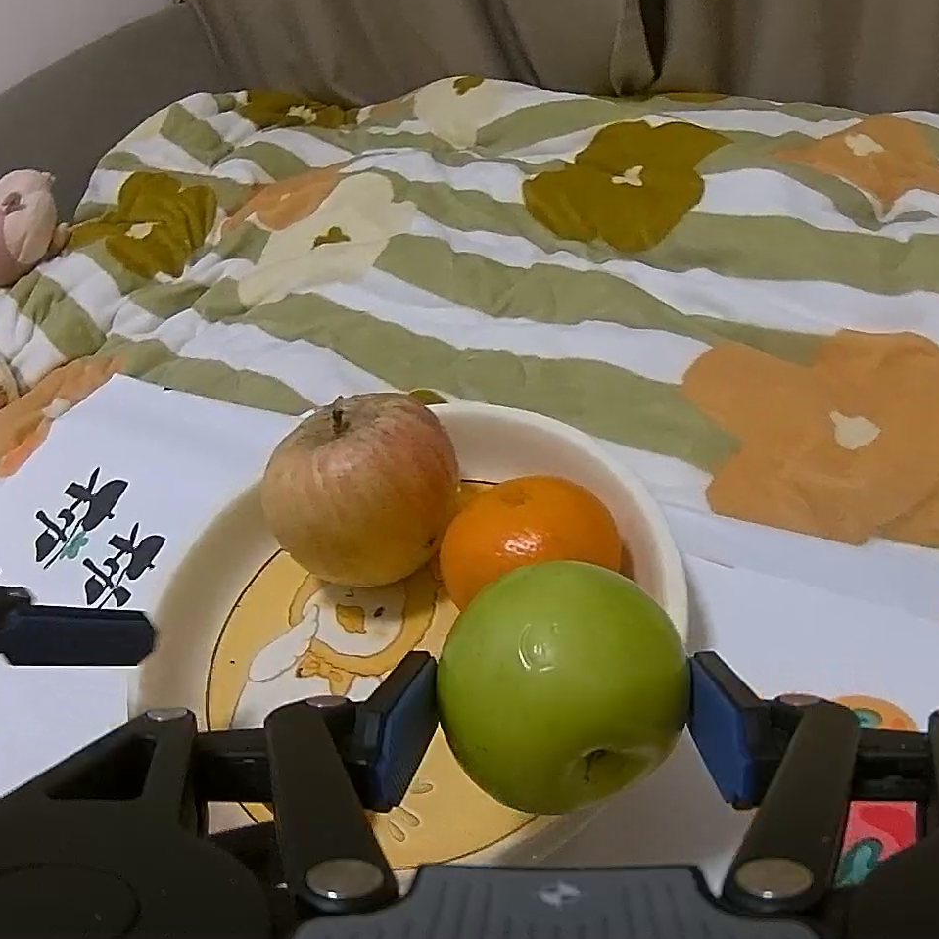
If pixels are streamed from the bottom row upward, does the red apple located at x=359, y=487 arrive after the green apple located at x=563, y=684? yes
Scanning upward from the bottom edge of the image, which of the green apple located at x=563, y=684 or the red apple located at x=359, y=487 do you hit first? the green apple
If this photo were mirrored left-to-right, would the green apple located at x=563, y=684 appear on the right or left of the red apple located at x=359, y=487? left
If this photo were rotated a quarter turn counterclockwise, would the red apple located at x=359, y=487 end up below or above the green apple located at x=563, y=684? below
